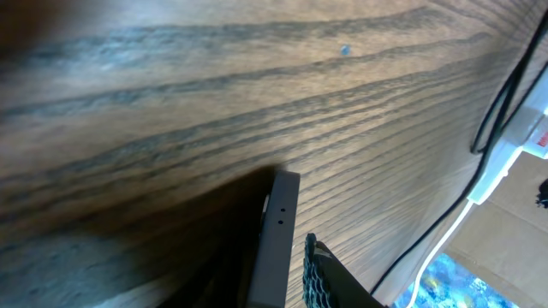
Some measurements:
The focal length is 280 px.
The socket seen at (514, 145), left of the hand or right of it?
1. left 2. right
2
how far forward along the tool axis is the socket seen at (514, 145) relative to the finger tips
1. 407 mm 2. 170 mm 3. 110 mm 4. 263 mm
4
